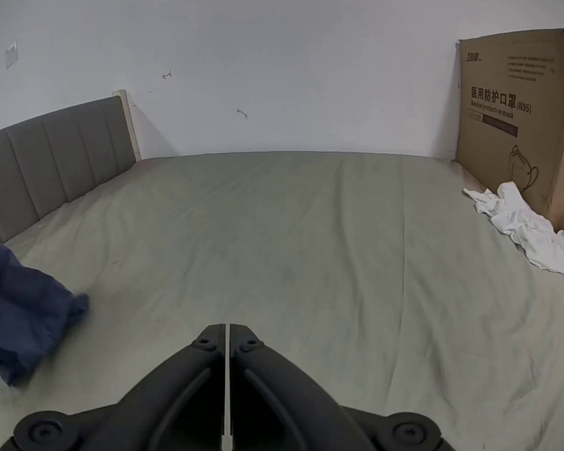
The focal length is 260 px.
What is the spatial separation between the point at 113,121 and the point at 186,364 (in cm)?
126.8

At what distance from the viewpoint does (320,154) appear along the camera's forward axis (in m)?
0.998

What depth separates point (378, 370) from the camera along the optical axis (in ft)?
0.844

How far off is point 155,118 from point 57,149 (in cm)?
51.9

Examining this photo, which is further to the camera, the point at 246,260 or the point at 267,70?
the point at 267,70

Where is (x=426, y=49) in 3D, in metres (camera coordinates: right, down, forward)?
(0.605, -0.662, 0.780)

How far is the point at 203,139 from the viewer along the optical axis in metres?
1.116

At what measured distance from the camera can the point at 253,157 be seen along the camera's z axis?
991 mm

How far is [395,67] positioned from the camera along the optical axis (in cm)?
84.5

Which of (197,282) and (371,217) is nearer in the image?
(197,282)

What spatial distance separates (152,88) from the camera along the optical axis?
39.63 inches

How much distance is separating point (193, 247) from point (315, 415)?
450 millimetres

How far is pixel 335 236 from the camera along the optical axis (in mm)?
490

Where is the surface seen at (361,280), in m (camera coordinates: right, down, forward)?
(0.124, 0.082, 0.387)

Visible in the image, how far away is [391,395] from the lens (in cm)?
22.9

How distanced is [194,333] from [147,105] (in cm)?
117.2

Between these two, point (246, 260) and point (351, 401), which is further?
point (246, 260)

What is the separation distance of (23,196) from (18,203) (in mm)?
30

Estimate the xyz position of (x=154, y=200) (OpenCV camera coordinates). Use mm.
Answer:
(-365, -74, 683)

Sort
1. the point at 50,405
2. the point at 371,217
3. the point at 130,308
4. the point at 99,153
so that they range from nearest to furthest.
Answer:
the point at 50,405 → the point at 130,308 → the point at 371,217 → the point at 99,153

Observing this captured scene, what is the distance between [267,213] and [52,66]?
1659mm

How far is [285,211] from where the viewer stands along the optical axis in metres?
0.585

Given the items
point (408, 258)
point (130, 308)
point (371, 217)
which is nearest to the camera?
point (130, 308)
